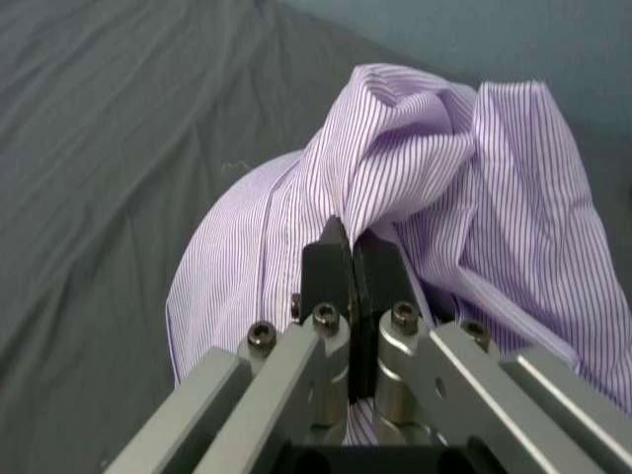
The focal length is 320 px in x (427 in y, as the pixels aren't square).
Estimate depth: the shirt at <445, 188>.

Approximately 13.4 centimetres.

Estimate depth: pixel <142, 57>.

Approximately 46.9 centimetres.

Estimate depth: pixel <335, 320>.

Approximately 9.1 centimetres.

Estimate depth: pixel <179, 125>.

Approximately 39.0 centimetres.

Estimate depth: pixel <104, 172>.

Approximately 35.8 centimetres.

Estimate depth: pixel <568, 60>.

Approximately 37.4 centimetres.

